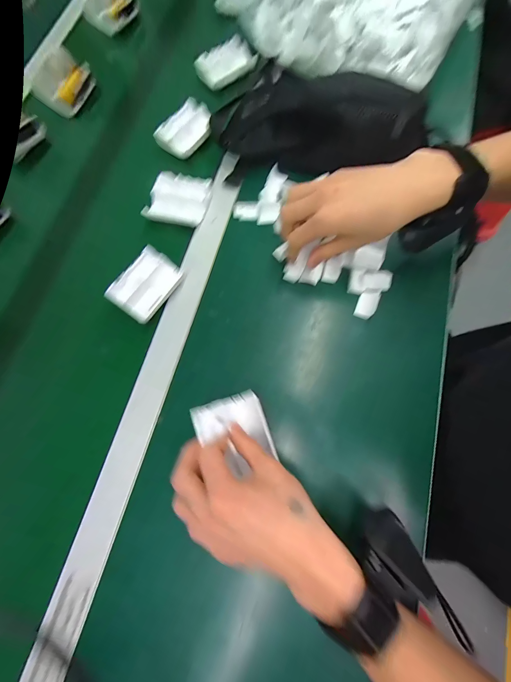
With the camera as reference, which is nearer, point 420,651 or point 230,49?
point 420,651

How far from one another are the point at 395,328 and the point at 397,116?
26.1 centimetres

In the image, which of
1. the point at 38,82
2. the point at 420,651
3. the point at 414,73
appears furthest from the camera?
the point at 38,82

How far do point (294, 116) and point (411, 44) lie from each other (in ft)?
0.627

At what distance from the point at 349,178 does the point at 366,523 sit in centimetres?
31.2

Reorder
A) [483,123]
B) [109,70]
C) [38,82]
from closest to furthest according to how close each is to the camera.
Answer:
[38,82] < [109,70] < [483,123]

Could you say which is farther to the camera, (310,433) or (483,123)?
(483,123)

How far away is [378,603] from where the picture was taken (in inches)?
7.70

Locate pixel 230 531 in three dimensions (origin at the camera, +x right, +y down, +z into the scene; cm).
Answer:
(-1.9, 14.5, 21.0)

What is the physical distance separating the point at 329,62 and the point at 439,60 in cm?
15.0

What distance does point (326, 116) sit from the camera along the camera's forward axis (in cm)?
33.7

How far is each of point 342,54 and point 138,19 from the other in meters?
0.428

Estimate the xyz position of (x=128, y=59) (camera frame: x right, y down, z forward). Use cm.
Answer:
(-26.6, -59.2, 57.9)

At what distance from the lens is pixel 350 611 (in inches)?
7.56

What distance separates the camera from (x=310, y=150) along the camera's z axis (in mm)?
371

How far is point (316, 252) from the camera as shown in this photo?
31.8cm

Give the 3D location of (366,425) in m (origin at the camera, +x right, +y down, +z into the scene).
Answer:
(0.159, 0.122, 0.397)

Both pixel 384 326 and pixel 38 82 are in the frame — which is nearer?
pixel 384 326

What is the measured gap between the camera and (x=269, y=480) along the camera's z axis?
22.9cm

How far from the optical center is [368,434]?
0.392 m

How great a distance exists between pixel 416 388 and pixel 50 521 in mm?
570

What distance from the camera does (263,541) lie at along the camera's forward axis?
20.6cm

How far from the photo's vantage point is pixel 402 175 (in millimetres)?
251
